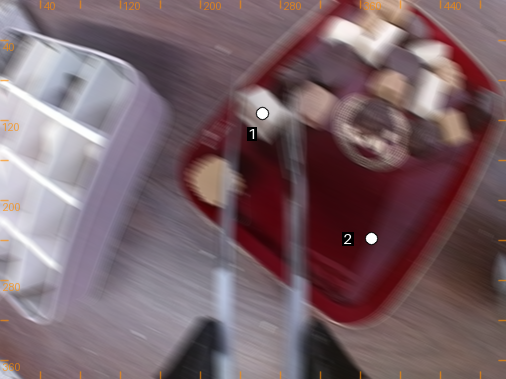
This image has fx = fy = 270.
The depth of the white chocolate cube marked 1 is sixteen centimetres.
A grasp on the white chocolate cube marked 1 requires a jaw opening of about three centimetres.
